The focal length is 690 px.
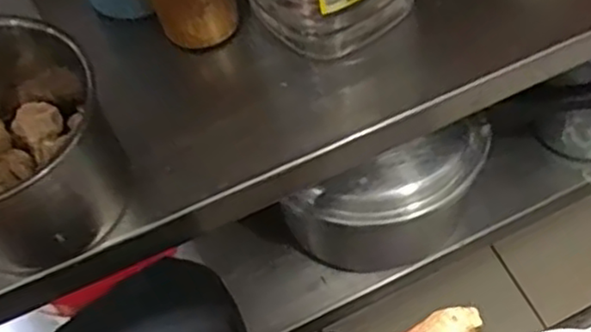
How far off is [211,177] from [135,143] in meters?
0.081

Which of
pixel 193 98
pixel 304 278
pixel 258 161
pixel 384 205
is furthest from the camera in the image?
pixel 304 278

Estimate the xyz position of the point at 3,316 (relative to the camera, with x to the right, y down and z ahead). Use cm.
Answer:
(-21.9, 11.6, 55.4)

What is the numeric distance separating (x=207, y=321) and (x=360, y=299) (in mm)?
366

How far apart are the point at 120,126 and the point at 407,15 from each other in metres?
0.273

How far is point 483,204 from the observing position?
851mm

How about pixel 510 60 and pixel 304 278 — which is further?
pixel 304 278

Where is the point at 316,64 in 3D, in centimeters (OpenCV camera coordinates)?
(2.0, -8.9, 62.3)

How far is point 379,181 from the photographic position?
2.319ft

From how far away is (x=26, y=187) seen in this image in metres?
0.460

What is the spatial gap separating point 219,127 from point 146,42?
0.119 meters

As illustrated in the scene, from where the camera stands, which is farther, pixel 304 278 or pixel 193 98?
pixel 304 278

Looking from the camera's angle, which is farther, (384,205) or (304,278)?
(304,278)

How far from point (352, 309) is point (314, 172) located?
0.317m

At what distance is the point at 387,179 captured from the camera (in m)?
0.707

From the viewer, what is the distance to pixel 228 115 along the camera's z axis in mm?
617

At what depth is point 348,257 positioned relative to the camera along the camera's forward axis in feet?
2.743

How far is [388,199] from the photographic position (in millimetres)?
704

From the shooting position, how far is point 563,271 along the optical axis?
3.272 feet

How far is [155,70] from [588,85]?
473 mm

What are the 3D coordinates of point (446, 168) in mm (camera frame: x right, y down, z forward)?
(160, 2, 712)

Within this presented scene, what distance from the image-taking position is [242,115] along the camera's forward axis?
61.3 cm

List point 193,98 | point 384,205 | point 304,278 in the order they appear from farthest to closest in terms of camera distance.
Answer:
point 304,278, point 384,205, point 193,98
